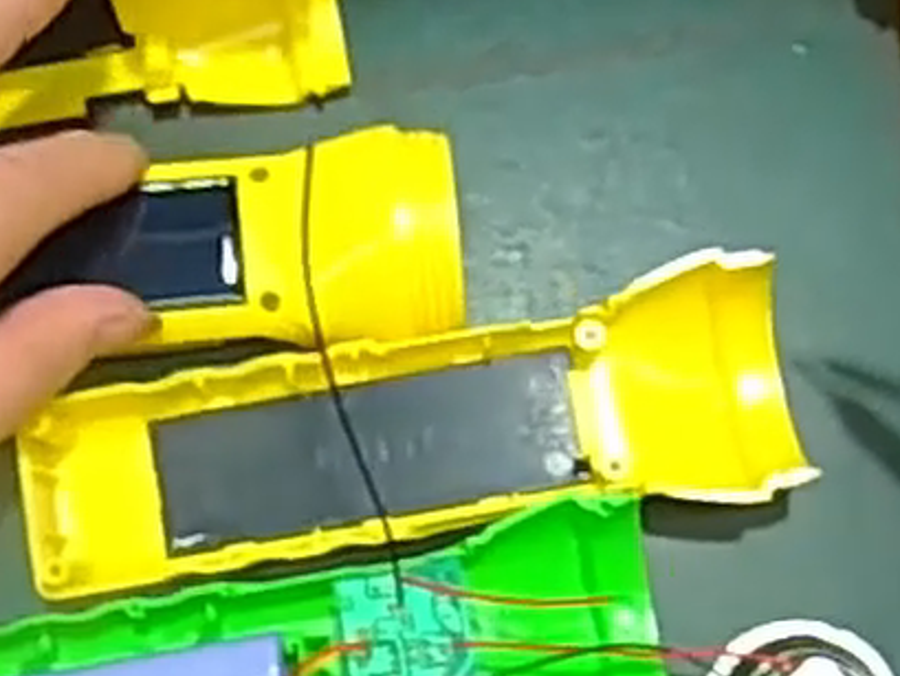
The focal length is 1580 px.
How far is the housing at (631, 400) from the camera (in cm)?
34.1
